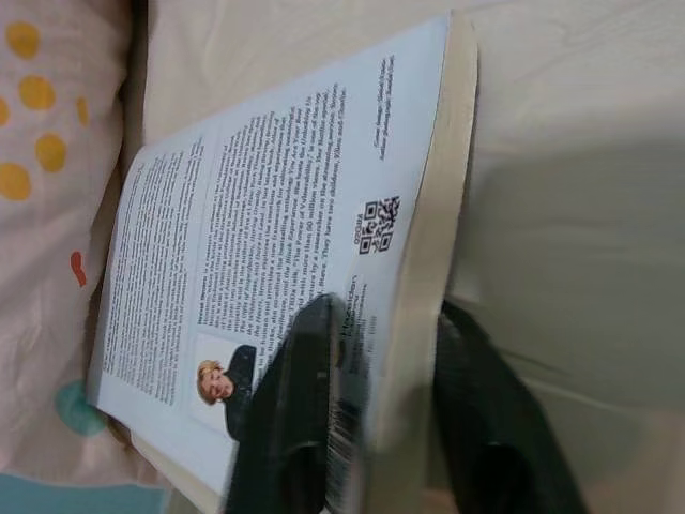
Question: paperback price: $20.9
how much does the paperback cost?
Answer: $20.9

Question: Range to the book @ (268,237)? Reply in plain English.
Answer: The book @ (268,237) has a depth from the camera of 13.3 centimeters.

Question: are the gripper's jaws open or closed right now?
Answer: open, around the book's edge

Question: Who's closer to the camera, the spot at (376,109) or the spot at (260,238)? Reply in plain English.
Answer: Between the spot at (376,109) and the spot at (260,238), the one more in the foreground is the spot at (376,109).

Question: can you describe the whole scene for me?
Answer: a paperback with a pale blue back cover is lying on a cream-coloured fabric surface, with its text, a qr code and a small portrait photo showing. two dark gripper fingers reach in from the bottom, one on either side of the book's edge. on the left there's a pale pink fabric with yellow dots and a few other coloured shapes.

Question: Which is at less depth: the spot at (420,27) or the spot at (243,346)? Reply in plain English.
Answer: For the spot at (420,27) versus the spot at (243,346), closer to the camera is the spot at (420,27).

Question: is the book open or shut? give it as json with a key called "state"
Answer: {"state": "shut"}

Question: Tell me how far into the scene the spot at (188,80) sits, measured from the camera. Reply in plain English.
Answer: From where the picture was taken, the spot at (188,80) is about 24.5 centimeters away.

